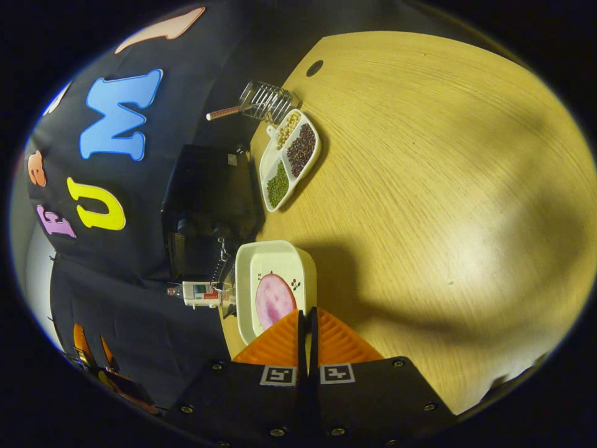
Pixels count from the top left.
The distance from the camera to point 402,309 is 12 cm.
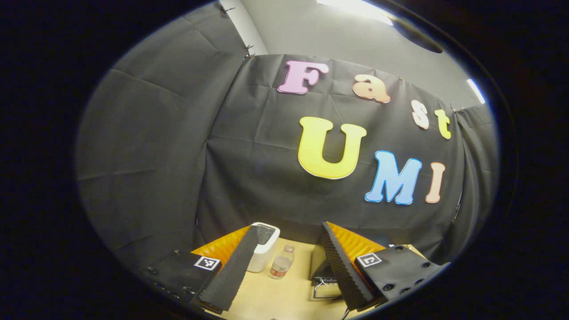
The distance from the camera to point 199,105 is 60 cm.
